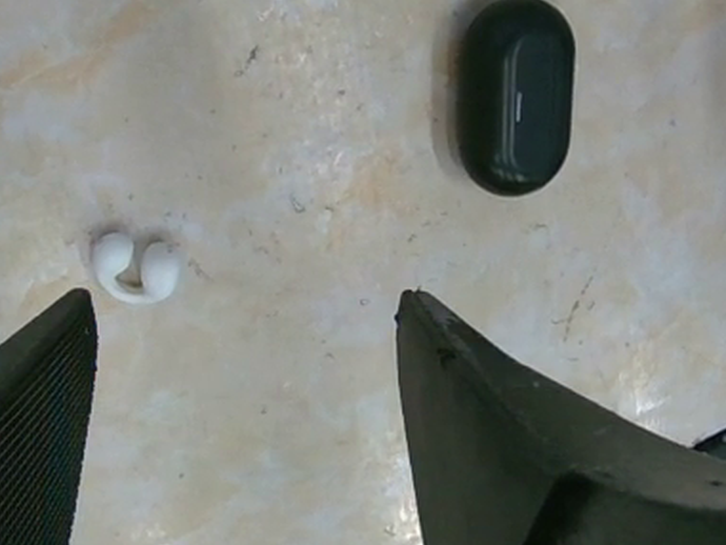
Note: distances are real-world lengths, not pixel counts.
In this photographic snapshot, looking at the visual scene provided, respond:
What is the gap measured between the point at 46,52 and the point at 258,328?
117 millimetres

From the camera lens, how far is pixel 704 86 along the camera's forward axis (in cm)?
33.8

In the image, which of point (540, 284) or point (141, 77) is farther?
point (540, 284)

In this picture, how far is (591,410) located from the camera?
99 mm

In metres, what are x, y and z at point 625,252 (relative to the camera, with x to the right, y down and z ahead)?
(0.104, -0.009, 0.349)

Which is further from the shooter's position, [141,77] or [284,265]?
[284,265]

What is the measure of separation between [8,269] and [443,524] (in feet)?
0.568

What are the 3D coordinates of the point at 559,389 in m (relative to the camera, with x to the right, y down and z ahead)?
(0.023, 0.014, 0.105)

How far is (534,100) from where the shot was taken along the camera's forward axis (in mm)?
275

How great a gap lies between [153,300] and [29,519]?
0.157 m

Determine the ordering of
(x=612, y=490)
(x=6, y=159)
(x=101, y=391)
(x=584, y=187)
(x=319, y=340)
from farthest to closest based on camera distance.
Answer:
(x=584, y=187) > (x=319, y=340) > (x=101, y=391) > (x=6, y=159) > (x=612, y=490)

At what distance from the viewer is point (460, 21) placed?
28.0cm

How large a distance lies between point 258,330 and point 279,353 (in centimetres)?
1.3

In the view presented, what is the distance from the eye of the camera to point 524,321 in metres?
0.337

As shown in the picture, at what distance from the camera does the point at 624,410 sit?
0.379 meters

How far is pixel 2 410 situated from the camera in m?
0.089

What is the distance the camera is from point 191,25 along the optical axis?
0.240 meters

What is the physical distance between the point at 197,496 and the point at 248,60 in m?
0.156

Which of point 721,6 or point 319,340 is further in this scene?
point 721,6

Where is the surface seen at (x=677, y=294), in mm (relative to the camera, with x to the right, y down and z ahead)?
(131, 8, 369)

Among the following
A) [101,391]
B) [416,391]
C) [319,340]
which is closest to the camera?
[416,391]

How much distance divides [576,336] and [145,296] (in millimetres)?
183

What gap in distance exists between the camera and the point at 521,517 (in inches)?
3.48
